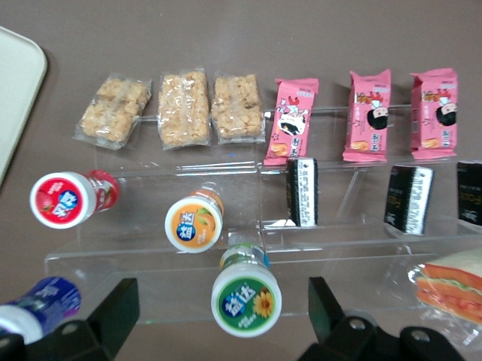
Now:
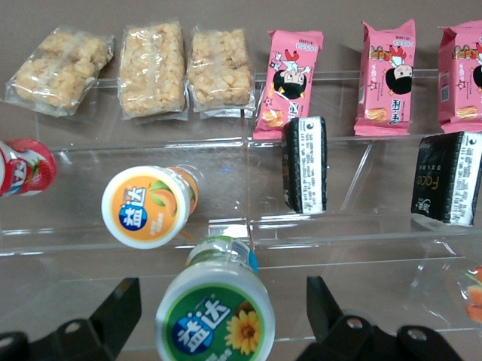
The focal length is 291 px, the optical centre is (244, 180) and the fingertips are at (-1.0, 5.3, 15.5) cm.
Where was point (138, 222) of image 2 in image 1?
[189, 236]
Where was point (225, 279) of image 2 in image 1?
[252, 275]
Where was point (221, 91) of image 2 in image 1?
[239, 129]
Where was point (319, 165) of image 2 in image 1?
[312, 192]
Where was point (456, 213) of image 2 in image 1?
[411, 226]
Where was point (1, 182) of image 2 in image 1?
[94, 207]
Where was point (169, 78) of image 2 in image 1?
[198, 118]
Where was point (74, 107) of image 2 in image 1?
[125, 140]
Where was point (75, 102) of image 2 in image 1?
[126, 136]
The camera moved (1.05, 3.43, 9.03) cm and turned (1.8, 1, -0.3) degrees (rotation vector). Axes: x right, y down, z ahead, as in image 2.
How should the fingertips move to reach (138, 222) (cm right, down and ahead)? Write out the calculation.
In image 1: (189, 236)
Lens distortion: small
Without the rotation = (189, 236) rotated by (-1.8, -1, 0.3) degrees = (183, 245)
Parallax in x = 183 - 138 = 45 px
Pixels from centre = 183 - 244 = -61 px
Depth = (focal length × move right - pixels from centre × move ahead) / parallax = (291 × 1.05 - (-61) × 9.03) / 45 = (305.55 - (-550.83)) / 45 = 856.38 / 45 = 19.0 cm
Right of the camera = (x - centre x) × depth / focal length = (138 - 244) × 19.0 / 291 = -6.9 cm
Down from the camera = (y - centre y) × depth / focal length = (222 - 180) × 19.0 / 291 = 2.7 cm
From the fingertips = (right, down, depth) - fingertips = (-6.9, 2.7, 19.0) - (-1.0, 5.3, 15.5) = (-5.9, -2.6, 3.5) cm
Would the fingertips close on that exact spot? no
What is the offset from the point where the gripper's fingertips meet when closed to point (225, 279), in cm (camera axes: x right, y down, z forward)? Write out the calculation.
In image 1: (252, 275)
Lens distortion: small
Without the rotation = (252, 275) rotated by (-1.8, -1, 0.3) degrees = (246, 285)
Parallax in x = 246 - 225 = 21 px
Pixels from centre = 246 - 244 = 2 px
Depth = (focal length × move right - pixels from centre × move ahead) / parallax = (291 × 1.05 - 2 × 9.03) / 21 = (305.55 - 18.06) / 21 = 287.49 / 21 = 13.7 cm
Right of the camera = (x - centre x) × depth / focal length = (225 - 244) × 13.7 / 291 = -0.9 cm
Down from the camera = (y - centre y) × depth / focal length = (279 - 180) × 13.7 / 291 = 4.7 cm
From the fingertips = (right, down, depth) - fingertips = (-0.9, 4.7, 13.7) - (-1.0, 5.3, 15.5) = (0.1, -0.6, -1.8) cm
Would the fingertips close on that exact spot? yes
